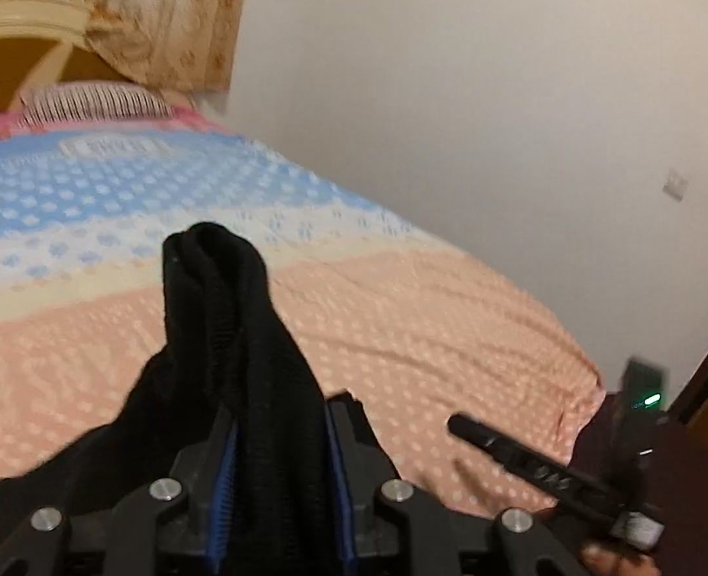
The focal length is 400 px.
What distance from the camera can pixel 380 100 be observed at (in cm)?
163.0

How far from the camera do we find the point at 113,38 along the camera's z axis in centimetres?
121.3

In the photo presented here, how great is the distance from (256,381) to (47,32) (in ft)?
5.89

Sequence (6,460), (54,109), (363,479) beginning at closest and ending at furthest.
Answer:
(363,479) < (6,460) < (54,109)

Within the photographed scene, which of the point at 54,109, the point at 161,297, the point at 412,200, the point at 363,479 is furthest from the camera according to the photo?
the point at 412,200

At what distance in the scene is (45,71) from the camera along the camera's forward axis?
42.20 inches

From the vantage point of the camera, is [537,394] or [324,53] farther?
[324,53]

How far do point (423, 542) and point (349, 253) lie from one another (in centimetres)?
55.9

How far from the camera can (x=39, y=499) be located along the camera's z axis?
14.8cm

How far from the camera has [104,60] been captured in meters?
1.24

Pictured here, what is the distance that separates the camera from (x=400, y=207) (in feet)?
5.54

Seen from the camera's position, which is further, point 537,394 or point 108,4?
point 108,4

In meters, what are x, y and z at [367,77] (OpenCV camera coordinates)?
(0.093, -0.956, 1.647)

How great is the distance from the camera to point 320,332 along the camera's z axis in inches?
15.60

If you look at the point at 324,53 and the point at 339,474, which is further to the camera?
the point at 324,53

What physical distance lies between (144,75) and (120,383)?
1699 mm

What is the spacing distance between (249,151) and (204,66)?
39.03 inches

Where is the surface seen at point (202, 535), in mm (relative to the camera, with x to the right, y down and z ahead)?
(-28, 48, 62)

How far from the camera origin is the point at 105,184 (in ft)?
1.94

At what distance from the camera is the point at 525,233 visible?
134.9 cm

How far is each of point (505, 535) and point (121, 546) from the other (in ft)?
0.24

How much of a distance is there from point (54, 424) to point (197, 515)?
0.772 ft

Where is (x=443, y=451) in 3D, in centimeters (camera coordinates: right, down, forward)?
(7.9, 13.4, 31.1)
